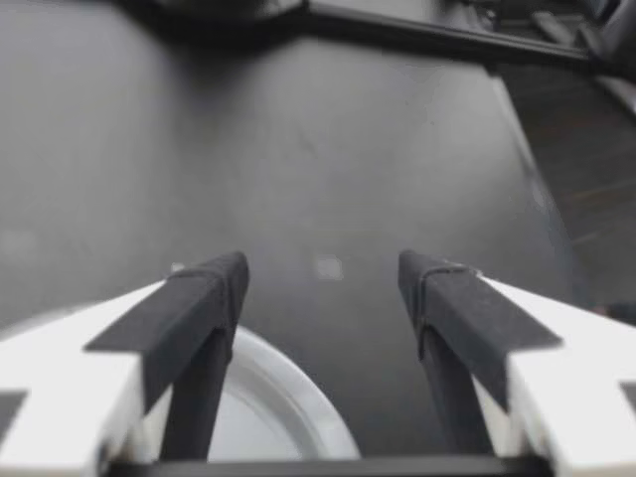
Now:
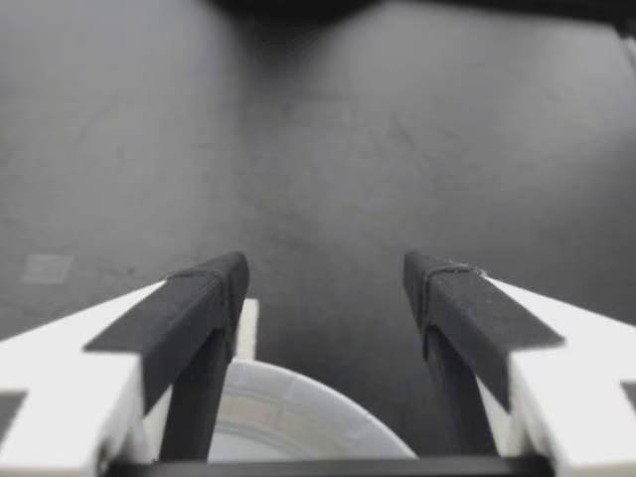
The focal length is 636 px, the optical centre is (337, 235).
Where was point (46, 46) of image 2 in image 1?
[10, 64]
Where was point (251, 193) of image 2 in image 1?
[182, 184]
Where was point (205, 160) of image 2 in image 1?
[144, 158]
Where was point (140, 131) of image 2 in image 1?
[90, 134]
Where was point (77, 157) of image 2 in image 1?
[37, 152]
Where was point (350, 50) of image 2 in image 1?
[267, 77]
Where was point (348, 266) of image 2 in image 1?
[257, 241]
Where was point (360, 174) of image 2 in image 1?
[271, 173]
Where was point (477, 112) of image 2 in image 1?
[369, 129]
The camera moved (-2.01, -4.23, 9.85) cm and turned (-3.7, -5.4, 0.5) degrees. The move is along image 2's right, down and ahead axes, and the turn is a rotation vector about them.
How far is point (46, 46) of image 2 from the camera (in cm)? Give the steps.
In image 1: (10, 64)
Lens distortion: small
Corrected for the turn = (10, 64) rotated by (3.7, 5.4, -0.5) degrees = (76, 30)
Disparity in x = 76 - 46 = 30 px
Pixels from centre = 76 - 337 = -261 px
Depth = (focal length * move right - pixels from centre * move ahead) / disparity = (636 * (-2.01) - (-261) * 9.85) / 30 = (-1278.36 - (-2570.85)) / 30 = 1292.49 / 30 = 43.1 cm
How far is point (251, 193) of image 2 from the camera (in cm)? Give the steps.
In image 1: (182, 184)
Lens distortion: small
Corrected for the turn = (182, 184) rotated by (3.7, 5.4, -0.5) degrees = (243, 145)
Disparity in y = 145 - 193 = -48 px
Pixels from centre = 145 - 235 = -90 px
Depth = (focal length * move down - pixels from centre * move ahead) / disparity = (636 * (-4.23) - (-90) * 9.85) / (-48) = (-2690.28 - (-886.5)) / (-48) = -1803.78 / (-48) = 37.6 cm
